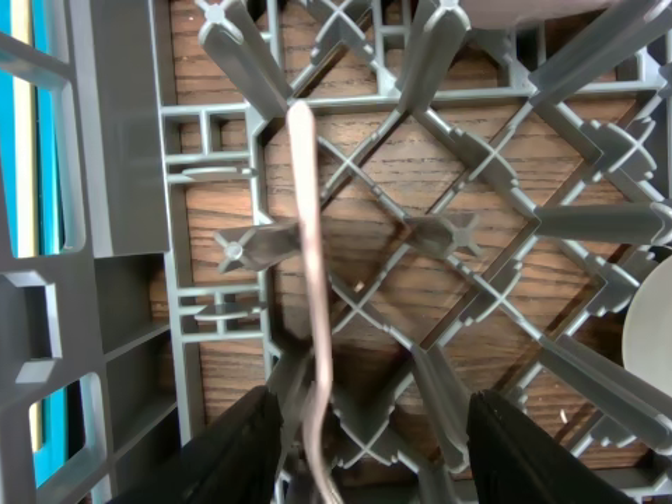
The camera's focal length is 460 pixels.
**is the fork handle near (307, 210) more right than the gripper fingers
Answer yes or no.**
No.

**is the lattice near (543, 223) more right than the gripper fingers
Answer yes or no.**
Yes.

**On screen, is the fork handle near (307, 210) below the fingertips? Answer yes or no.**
No.

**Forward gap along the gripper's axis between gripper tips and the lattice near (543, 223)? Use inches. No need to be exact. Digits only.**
4

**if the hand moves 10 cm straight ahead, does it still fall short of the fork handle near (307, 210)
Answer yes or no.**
No.

